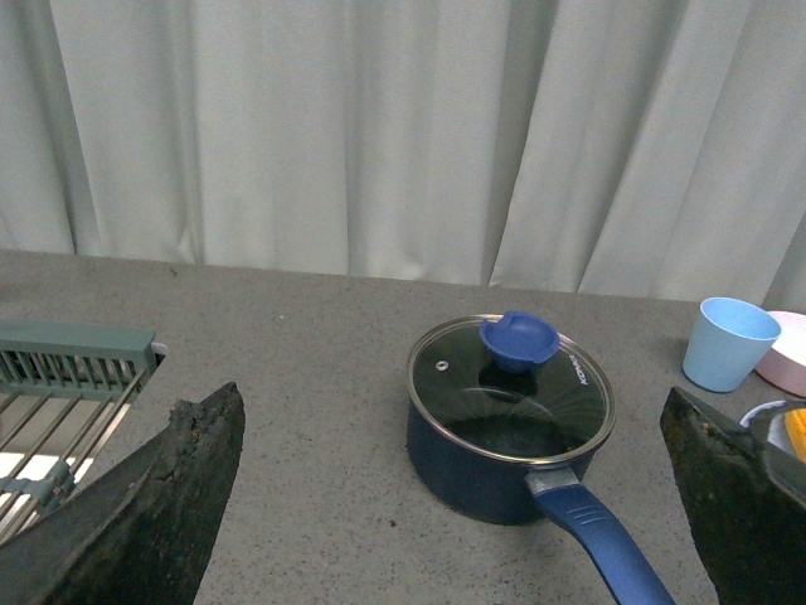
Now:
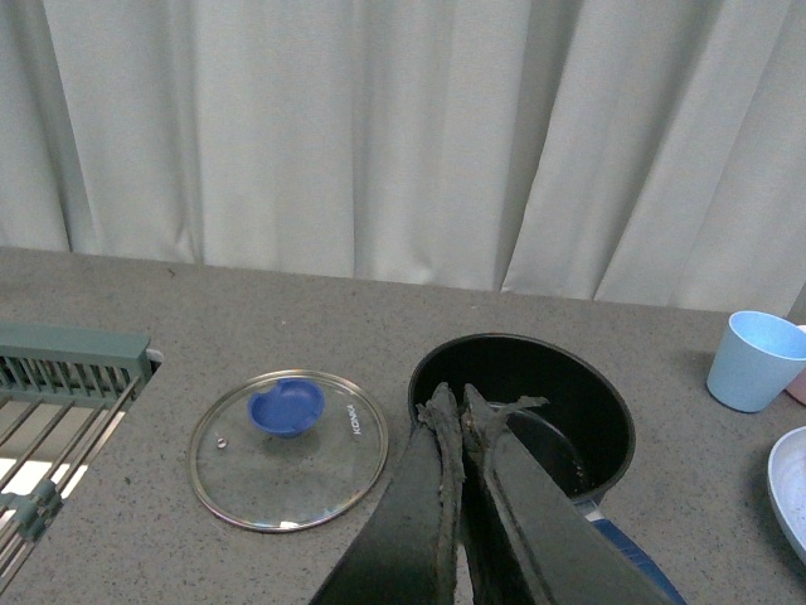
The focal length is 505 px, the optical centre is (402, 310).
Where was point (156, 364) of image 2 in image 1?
[161, 357]
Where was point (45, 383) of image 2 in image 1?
[55, 378]
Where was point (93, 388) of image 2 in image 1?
[101, 382]
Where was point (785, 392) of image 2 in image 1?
[754, 372]
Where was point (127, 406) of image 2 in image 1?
[133, 397]
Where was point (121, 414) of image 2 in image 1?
[127, 406]
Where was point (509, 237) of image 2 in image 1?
[495, 233]
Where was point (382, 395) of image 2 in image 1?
[375, 381]
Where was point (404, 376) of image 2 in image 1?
[397, 364]
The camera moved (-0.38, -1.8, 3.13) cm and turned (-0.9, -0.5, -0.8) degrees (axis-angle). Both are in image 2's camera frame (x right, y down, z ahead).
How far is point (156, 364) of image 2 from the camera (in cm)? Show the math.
Match in image 1: (161, 357)
Lens distortion: small
Without the rotation = (161, 357) rotated by (0.9, 0.5, 0.8) degrees = (166, 346)
Shift in y = 346 - 364 = -18 px
Pixels from centre = 346 - 310 = 36 px
Depth = (focal length * move down - pixels from centre * move ahead) / shift = (505 * (-1.8) - 36 * 3.13) / (-18) = (-909 - 112.68) / (-18) = -1021.68 / (-18) = 56.8 cm
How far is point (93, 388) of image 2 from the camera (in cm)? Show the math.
Match in image 1: (101, 382)
Lens distortion: small
Without the rotation = (101, 382) rotated by (0.9, 0.5, 0.8) degrees = (107, 369)
Shift in y = 369 - 388 = -19 px
Pixels from centre = 369 - 310 = 59 px
Depth = (focal length * move down - pixels from centre * move ahead) / shift = (505 * (-1.8) - 59 * 3.13) / (-19) = (-909 - 184.67) / (-19) = -1093.67 / (-19) = 57.6 cm
